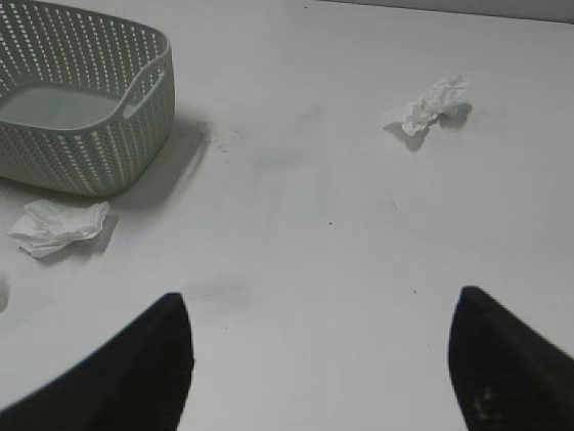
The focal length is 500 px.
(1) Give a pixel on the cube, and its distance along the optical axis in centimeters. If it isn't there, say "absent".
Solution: absent
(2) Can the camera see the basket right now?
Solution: Yes.
